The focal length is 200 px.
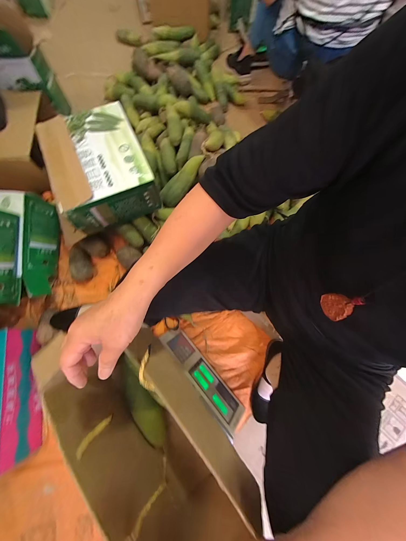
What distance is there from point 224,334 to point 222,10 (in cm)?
219.0

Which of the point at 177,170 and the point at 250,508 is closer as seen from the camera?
the point at 250,508

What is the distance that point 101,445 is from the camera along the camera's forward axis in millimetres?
359

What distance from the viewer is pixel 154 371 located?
1.124 feet

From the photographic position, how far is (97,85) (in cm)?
111.1

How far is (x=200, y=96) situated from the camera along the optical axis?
3.481 ft

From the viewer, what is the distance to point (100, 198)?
551mm

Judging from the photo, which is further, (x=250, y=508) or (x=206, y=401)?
(x=206, y=401)

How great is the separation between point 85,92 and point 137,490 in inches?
66.49

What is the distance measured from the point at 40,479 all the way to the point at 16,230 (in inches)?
27.64

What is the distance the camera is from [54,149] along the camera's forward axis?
0.618 meters

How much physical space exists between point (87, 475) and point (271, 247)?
46.7 cm

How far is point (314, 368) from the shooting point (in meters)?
0.381

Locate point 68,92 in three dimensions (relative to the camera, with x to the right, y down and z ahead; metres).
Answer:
(-0.743, -0.981, 1.101)

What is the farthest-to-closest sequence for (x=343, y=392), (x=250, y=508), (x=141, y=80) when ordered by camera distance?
(x=141, y=80)
(x=343, y=392)
(x=250, y=508)

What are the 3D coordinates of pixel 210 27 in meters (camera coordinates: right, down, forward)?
(0.049, -1.681, 1.379)

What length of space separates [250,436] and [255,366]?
0.678 ft

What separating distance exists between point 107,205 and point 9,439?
25.47 inches

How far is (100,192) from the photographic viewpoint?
55.5cm

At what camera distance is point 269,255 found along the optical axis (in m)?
0.372

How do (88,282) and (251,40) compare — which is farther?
(251,40)

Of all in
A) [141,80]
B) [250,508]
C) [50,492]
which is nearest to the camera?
[250,508]

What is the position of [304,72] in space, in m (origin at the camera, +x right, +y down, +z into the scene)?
(0.374, -0.729, 0.734)
